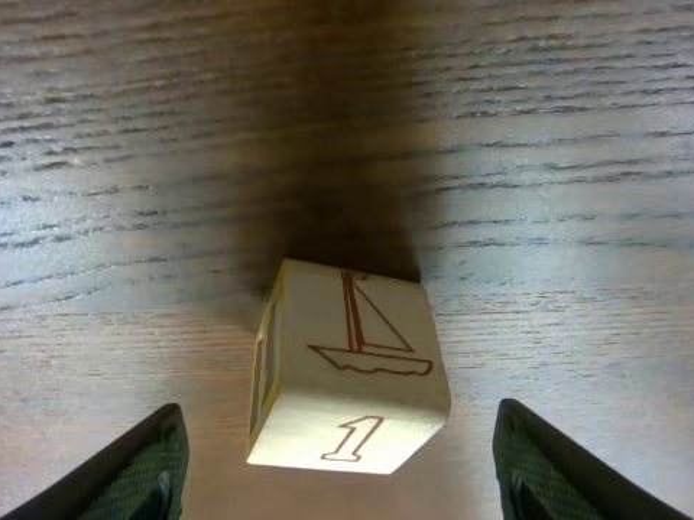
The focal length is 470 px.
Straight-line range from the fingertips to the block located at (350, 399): 2.5cm.
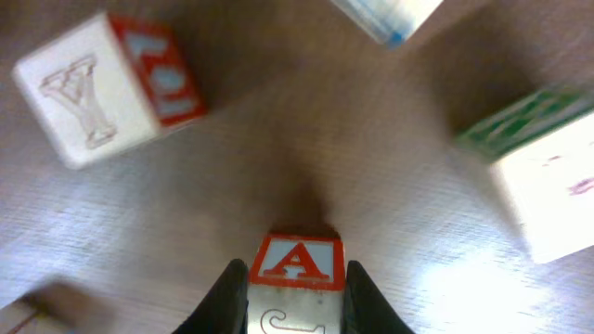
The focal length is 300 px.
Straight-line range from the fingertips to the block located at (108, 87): 7.4cm.
